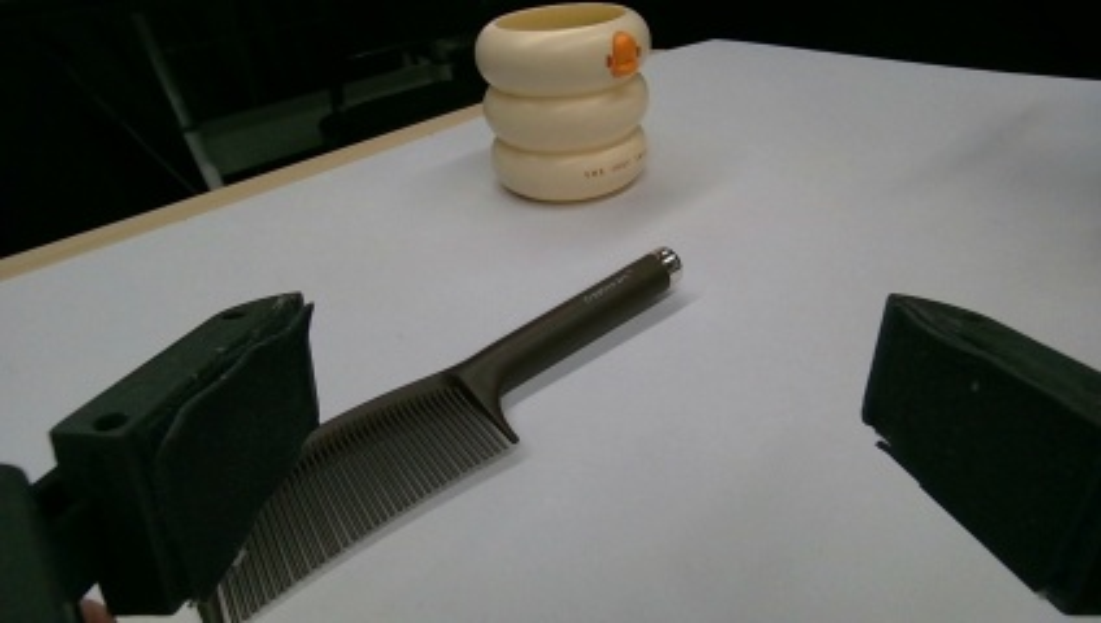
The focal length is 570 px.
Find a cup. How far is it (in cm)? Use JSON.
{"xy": [559, 53], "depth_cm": 29.7}
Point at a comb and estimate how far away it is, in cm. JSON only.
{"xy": [390, 450], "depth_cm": 19.9}
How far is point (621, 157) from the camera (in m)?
0.341
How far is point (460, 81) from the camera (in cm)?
138.1
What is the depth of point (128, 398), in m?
0.061
